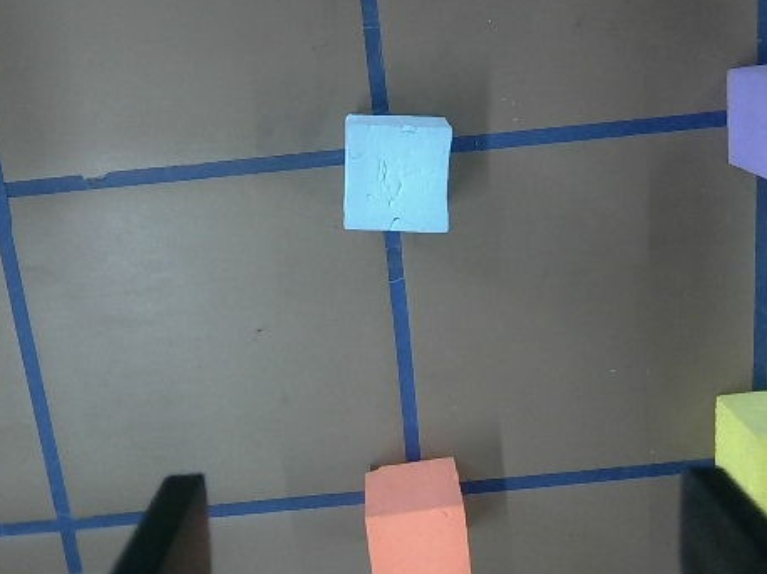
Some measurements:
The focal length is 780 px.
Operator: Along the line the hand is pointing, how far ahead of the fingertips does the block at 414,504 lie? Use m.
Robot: 0.305m
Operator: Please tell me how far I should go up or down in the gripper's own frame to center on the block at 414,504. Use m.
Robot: down by 0.161m
